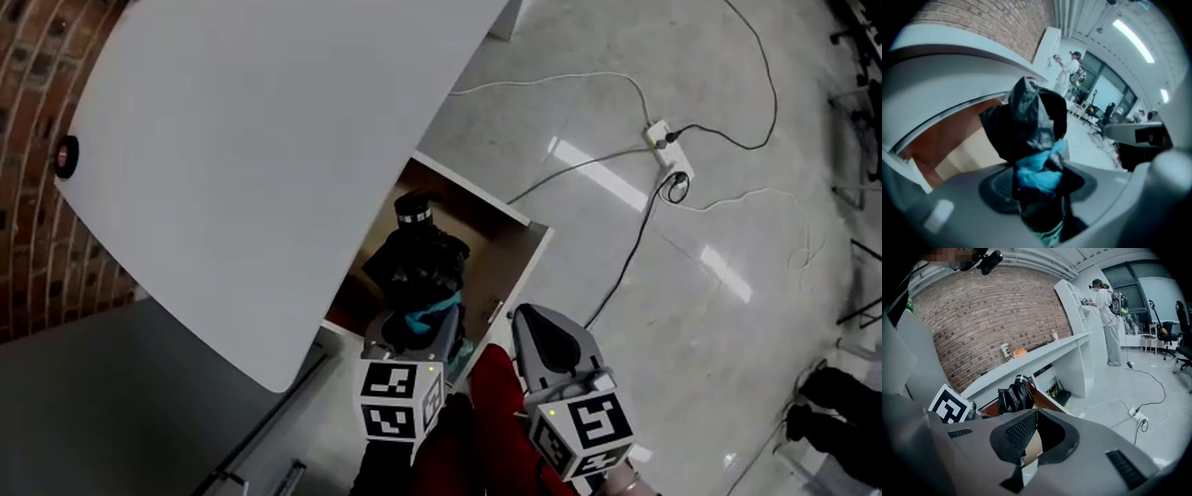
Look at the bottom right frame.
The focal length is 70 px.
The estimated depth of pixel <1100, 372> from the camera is 1019 mm.
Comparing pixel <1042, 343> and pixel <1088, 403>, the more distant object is pixel <1042, 343>.
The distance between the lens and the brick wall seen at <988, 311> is 601 mm.
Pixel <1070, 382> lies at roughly 869 mm from the camera.
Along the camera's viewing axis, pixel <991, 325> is 654 mm out.
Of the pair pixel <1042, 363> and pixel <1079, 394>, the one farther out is pixel <1079, 394>.
